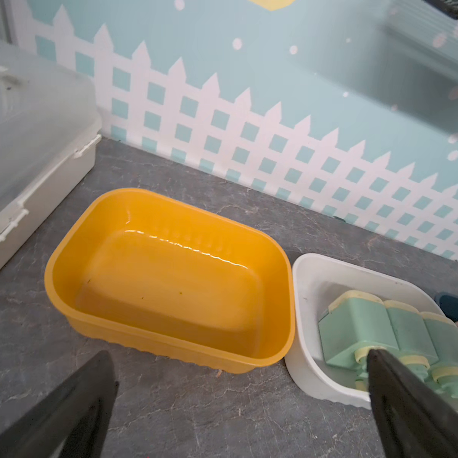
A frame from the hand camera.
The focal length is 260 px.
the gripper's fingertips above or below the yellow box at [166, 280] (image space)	Below
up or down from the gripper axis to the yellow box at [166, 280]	Down
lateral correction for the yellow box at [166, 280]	Left
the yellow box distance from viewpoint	32.3cm
